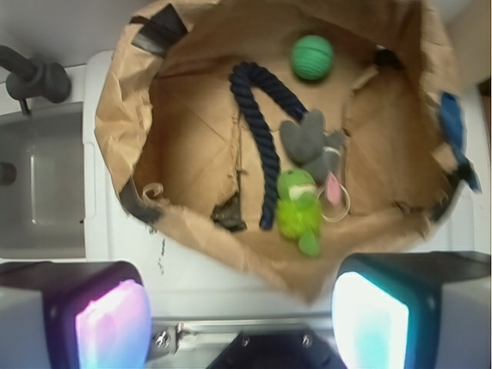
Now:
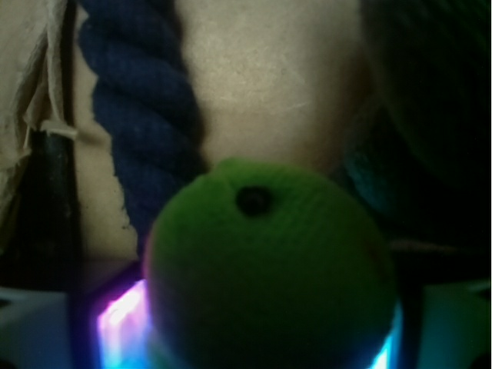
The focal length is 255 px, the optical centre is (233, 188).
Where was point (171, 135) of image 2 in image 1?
[267, 168]
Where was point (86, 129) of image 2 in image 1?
[243, 170]
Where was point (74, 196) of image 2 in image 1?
[240, 186]
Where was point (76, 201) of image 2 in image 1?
[240, 187]
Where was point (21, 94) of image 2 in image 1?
[231, 162]
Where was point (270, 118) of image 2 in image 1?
[284, 163]
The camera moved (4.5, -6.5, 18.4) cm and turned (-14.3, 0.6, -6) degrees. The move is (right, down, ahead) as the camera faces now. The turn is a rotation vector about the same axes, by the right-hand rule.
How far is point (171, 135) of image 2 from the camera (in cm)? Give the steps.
Same point in image 1: (267, 168)
Lens distortion: small
With the camera's turn undone = (267, 168) rotated by (14.3, -0.6, 6) degrees = (271, 105)
Disparity in x = 271 - 171 = 100 px
Pixels from centre = 271 - 233 = 38 px
Depth = (focal length * move right - pixels from centre * move ahead) / disparity = (255 * 4.5 - 38 * 18.4) / 100 = (1147.5 - 699.2) / 100 = 448.3 / 100 = 4.5 cm
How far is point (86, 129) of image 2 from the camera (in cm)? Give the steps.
Same point in image 1: (243, 170)
Lens distortion: small
With the camera's turn undone = (243, 170) rotated by (14.3, -0.6, 6) degrees = (246, 105)
Disparity in x = 246 - 86 = 160 px
Pixels from centre = 246 - 233 = 13 px
Depth = (focal length * move right - pixels from centre * move ahead) / disparity = (255 * 4.5 - 13 * 18.4) / 160 = (1147.5 - 239.2) / 160 = 908.3 / 160 = 5.7 cm
